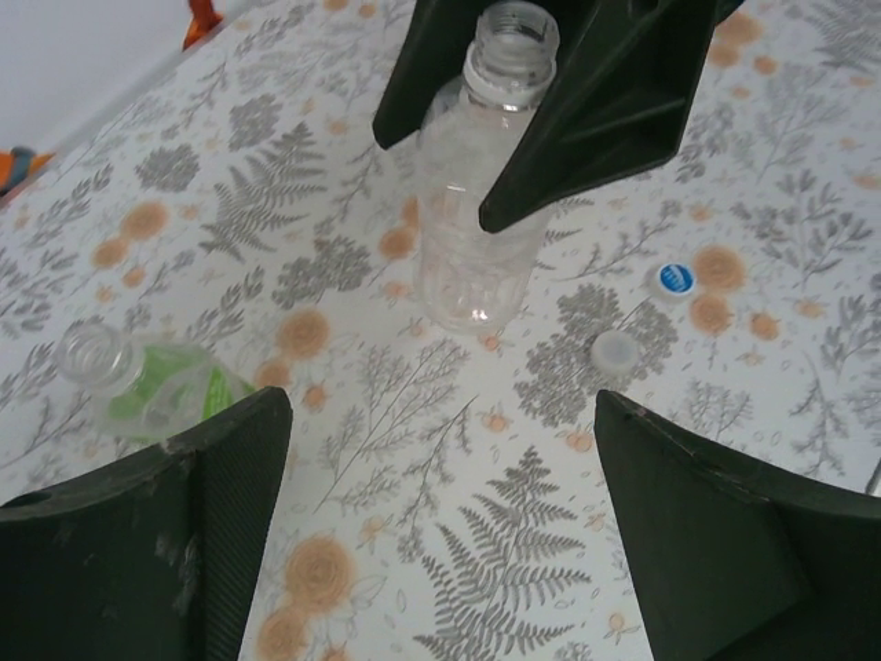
If the green bottle @ (145, 386) were put where the blue cap @ (673, 278) is and the blue cap @ (673, 278) where the green bottle @ (145, 386) is, would the blue cap @ (673, 278) be moving away from the camera?
no
To make the green bottle @ (145, 386) bump the pale cap @ (613, 351) by a sideways shove, should the shove go rightward or leftward, as the camera sees it?
rightward
With image rows numbered from the top starting at zero, is the row number of the blue cap @ (673, 278) smaller than that of the green bottle @ (145, 386)?
yes
For a time-of-flight sensor at the lens, would the green bottle @ (145, 386) or the blue cap @ (673, 278) return its echo later? Answer the green bottle @ (145, 386) or the blue cap @ (673, 278).
the blue cap
Suppose a toss meant for the green bottle @ (145, 386) hit the pale cap @ (613, 351) instead. Did it go wide to the right or left of the target, as seen by the camera?
right
Should the camera pan left to bring the blue cap @ (673, 278) to the centre of the shot?
no
